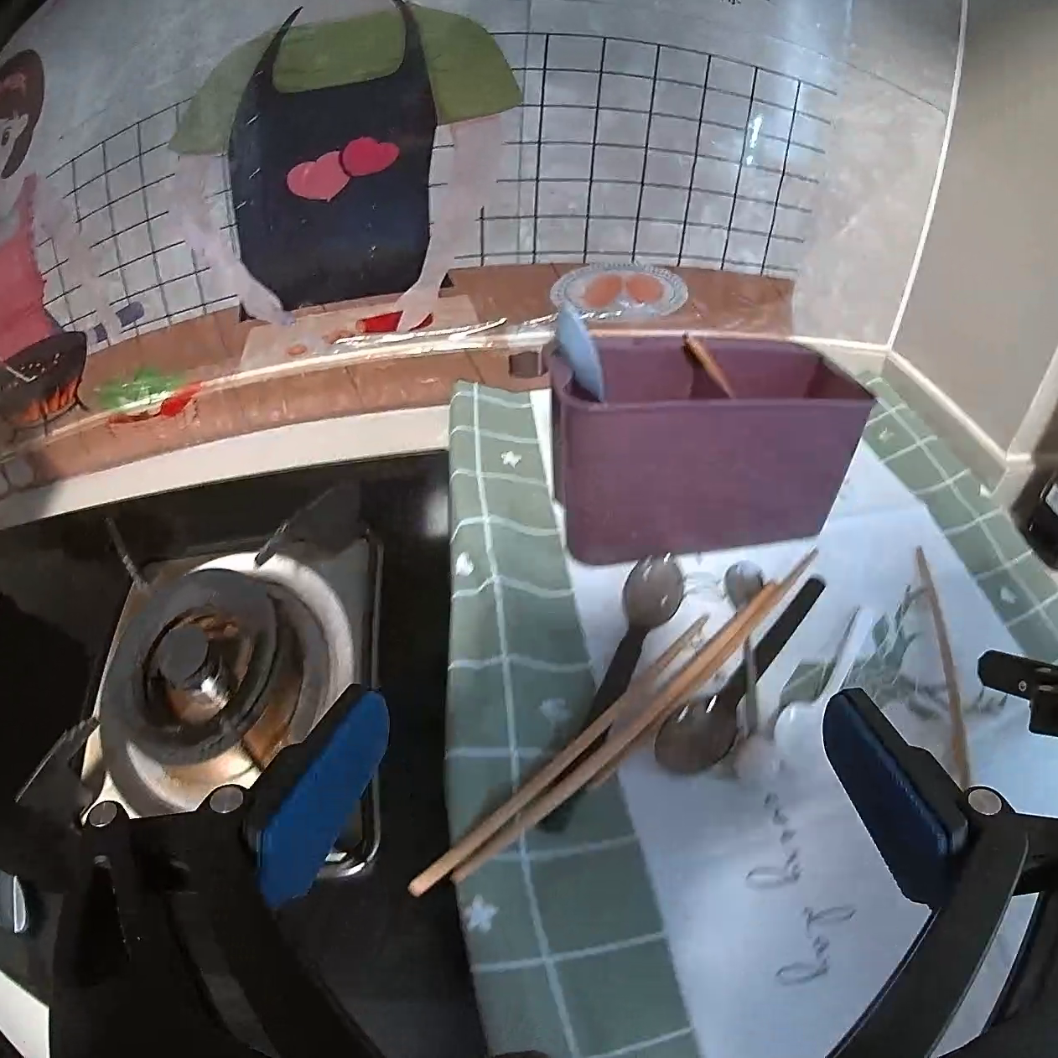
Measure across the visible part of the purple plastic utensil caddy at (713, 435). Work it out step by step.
True size ≈ 13.4 cm
Edge pixels: (709, 338), (718, 549)
Size in the image = √((718 - 709)² + (549 - 338)²) = 211 px
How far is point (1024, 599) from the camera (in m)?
0.304
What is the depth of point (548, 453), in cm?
38.1
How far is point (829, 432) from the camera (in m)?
0.273
